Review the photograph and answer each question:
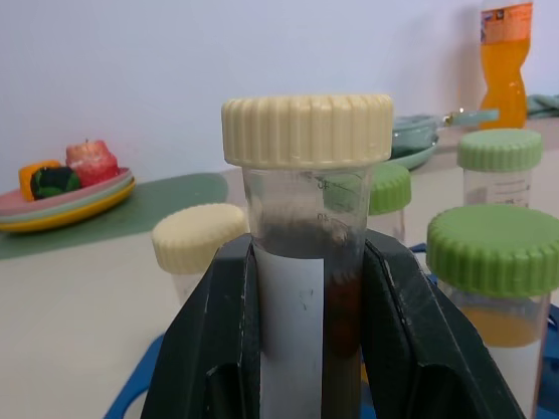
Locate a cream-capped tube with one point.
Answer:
(307, 266)

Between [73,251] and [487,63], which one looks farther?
[487,63]

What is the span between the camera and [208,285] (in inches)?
2.80

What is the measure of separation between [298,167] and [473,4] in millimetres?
668

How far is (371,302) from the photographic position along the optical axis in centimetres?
7.6

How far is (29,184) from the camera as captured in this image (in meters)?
0.539

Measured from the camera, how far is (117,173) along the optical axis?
587 millimetres

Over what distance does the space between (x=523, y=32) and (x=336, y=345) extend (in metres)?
0.606

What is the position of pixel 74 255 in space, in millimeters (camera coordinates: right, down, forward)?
(-220, 50, 420)

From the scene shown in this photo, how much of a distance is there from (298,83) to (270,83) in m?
0.042

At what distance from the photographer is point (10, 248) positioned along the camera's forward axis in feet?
1.543

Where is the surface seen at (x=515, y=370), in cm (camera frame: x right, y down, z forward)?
(6.2, 4.2, 10.5)

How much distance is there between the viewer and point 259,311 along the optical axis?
0.083 meters

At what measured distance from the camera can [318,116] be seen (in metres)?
0.067

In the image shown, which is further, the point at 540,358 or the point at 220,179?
the point at 220,179

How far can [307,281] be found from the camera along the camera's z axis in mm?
75

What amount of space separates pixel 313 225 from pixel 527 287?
0.057m

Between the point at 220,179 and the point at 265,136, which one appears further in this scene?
the point at 220,179
